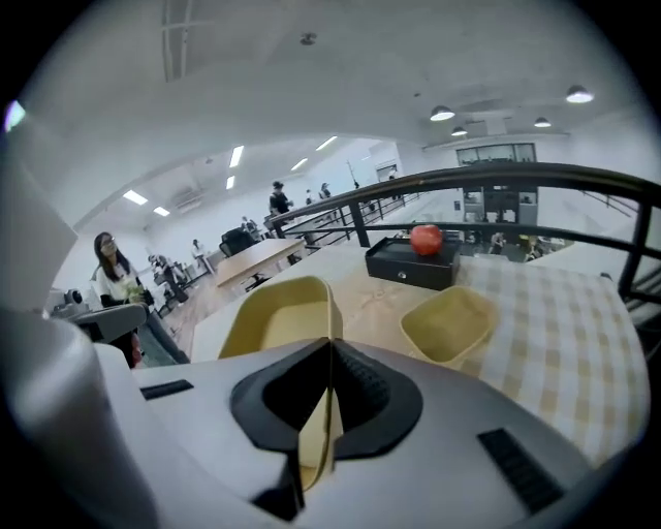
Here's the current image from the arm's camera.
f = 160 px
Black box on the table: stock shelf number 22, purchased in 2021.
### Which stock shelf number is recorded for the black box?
Shelf number 22

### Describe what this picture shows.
A robot gripper faces a table with two yellow containers, a black box with a red apple on top and a checked cloth, in a large white room with people in the background.

### Estimate the camera's range to point (279,303). In centimetres, please.
19.0

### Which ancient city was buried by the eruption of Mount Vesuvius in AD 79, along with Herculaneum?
Pompeii

### For the red apple at (426,239) and point (448,353), whose distance to the camera is larger?
red apple at (426,239)

### Depth reading at the black box at (415,262) (centimetres)?
35.4

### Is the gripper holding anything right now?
No, its black jaws are closed and don't appear to be holding anything.

### 9 centimetres — is point (278,302) closer than that to the camera?
nope

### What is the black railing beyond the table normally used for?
It keeps people from falling over the edge and gives them something to hold.

